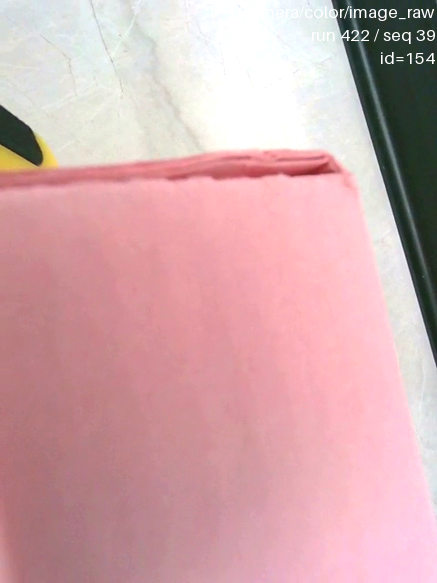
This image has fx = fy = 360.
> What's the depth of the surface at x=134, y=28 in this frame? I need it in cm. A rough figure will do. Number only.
13
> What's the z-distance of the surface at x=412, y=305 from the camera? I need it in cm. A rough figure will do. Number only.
18
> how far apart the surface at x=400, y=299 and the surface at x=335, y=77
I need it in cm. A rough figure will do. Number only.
11
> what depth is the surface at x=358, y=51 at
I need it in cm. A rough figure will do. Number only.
17
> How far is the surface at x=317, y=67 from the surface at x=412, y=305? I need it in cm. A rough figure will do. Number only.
12
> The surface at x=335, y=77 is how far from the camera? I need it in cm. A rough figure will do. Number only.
17
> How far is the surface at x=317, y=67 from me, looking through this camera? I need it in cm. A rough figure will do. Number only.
16
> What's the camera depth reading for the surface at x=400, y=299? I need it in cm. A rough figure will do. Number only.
18
